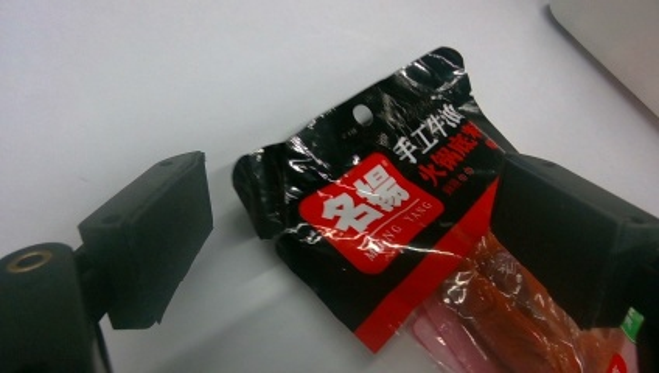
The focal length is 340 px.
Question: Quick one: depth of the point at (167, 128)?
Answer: roughly 11.7 centimetres

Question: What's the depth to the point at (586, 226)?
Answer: roughly 6.6 centimetres

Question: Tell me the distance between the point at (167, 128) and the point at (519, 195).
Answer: roughly 11.1 centimetres

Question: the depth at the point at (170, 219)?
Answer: roughly 7.3 centimetres

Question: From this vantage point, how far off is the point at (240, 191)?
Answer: roughly 10.2 centimetres

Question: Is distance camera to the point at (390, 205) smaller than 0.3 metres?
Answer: yes

